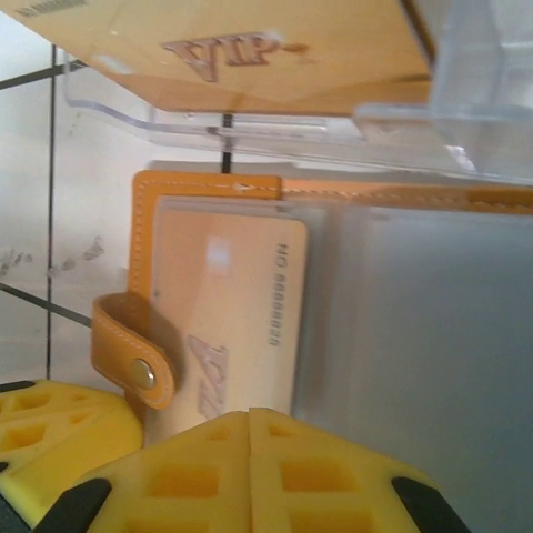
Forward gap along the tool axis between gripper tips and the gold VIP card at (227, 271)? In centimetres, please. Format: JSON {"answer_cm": 3.4}
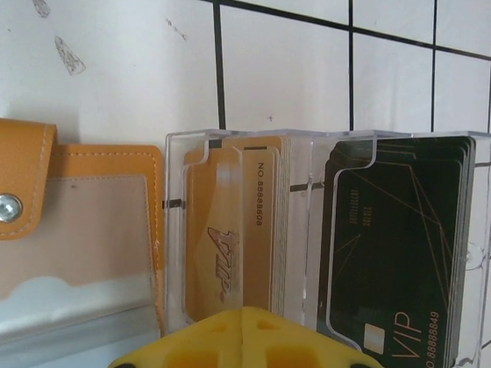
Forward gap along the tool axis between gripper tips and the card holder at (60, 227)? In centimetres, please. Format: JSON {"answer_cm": 4.8}
